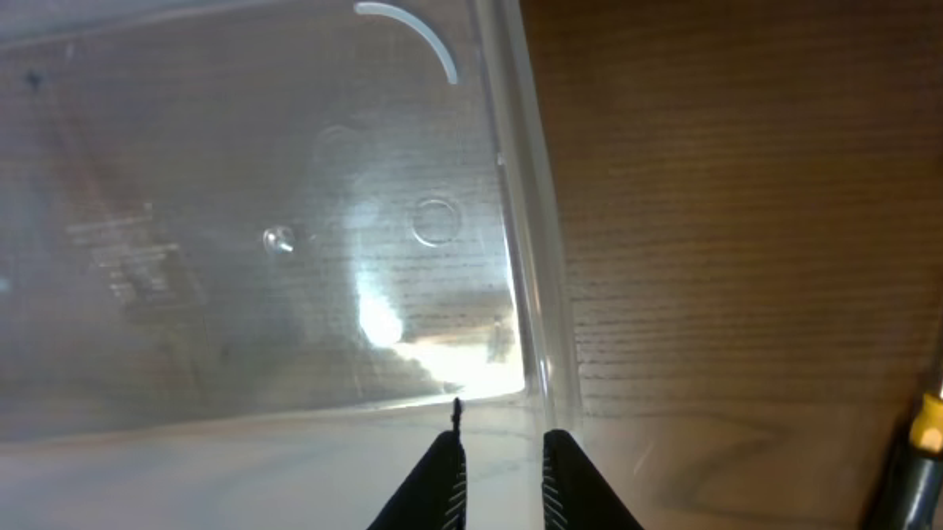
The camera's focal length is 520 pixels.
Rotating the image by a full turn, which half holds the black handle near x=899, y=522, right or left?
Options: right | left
right
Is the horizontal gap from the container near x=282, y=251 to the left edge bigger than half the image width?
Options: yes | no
no
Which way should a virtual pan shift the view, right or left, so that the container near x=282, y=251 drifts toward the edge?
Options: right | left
right
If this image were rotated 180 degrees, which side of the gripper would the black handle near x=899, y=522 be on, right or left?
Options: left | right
left
